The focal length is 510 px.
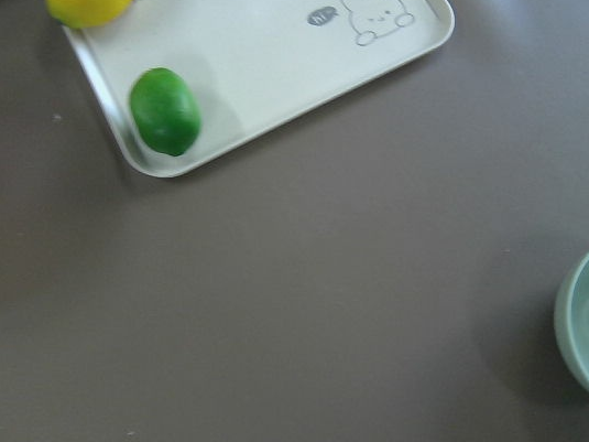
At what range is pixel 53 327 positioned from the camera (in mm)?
386

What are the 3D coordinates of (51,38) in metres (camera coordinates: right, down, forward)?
(-0.205, -0.154, 0.436)

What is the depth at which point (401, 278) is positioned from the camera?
402 millimetres

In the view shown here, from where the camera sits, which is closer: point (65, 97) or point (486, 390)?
point (486, 390)

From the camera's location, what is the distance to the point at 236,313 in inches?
15.43

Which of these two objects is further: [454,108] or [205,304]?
[454,108]

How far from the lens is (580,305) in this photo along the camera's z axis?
39.6 cm

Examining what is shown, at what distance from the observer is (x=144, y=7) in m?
0.444

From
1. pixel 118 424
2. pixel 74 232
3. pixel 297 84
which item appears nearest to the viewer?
pixel 118 424

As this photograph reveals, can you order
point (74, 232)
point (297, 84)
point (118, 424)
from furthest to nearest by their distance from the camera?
point (297, 84) > point (74, 232) > point (118, 424)

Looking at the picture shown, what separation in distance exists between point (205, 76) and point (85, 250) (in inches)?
6.70

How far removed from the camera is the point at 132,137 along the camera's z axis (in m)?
0.418

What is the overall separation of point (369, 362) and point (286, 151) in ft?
0.585

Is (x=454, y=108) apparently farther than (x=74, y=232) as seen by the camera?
Yes

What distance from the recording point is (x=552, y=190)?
16.61 inches

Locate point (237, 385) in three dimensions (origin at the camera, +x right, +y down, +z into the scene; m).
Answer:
(-0.042, 0.120, 0.381)

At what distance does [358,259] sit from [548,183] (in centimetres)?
17.6

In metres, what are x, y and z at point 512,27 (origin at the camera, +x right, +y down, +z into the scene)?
(0.199, -0.177, 0.455)

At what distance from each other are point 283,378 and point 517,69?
33.1 centimetres

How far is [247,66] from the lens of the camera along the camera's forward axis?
1.427 ft

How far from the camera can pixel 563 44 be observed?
1.485ft

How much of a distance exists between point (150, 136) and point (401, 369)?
257 millimetres

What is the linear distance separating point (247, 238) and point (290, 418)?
5.38 inches
